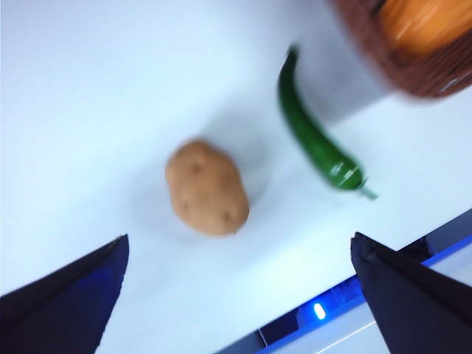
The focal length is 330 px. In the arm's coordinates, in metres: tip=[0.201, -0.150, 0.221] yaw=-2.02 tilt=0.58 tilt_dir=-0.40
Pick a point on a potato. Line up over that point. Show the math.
Potato: pixel (209, 198)
Going straight down, the gripper lands at: (249, 248)
Gap right in the image ≈ -0.030 m
Gap up in the image ≈ 0.038 m
Image right, in the arm's axes = (cos(yaw), sin(yaw)) = (cos(-2.02), sin(-2.02)) = (-0.434, -0.901)
Image up, in the arm's axes = (-sin(yaw), cos(yaw)) = (0.901, -0.434)
Move = gap right · image right + gap up · image up = -0.030 · (-0.434, -0.901) + 0.038 · (0.901, -0.434) = (0.047, 0.011) m
Goal = tip + move = (0.201, -0.150) + (0.047, 0.011) = (0.248, -0.139) m
Distance to move = √(0.047² + 0.011²) = 0.048 m
Lined up to begin with (within 0.02 m)? 0.048 ≥ 0.02, so no
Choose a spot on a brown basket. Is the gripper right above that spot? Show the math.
Brown basket: pixel (439, 74)
Going straight down, the gripper lands at: (249, 248)
Gap right in the image ≈ 0.145 m
Gap up in the image ≈ 0.125 m
Image right, in the arm's axes = (cos(yaw), sin(yaw)) = (cos(-2.02), sin(-2.02)) = (-0.434, -0.901)
Image up, in the arm's axes = (-sin(yaw), cos(yaw)) = (0.901, -0.434)
Move = gap right · image right + gap up · image up = 0.145 · (-0.434, -0.901) + 0.125 · (0.901, -0.434) = (0.050, -0.185) m
Goal = tip + move = (0.201, -0.150) + (0.050, -0.185) = (0.251, -0.335) m
Distance to move = √(0.050² + (-0.185)²) = 0.192 m
Lined up (within 0.02 m)? 0.192 ≥ 0.02, so no
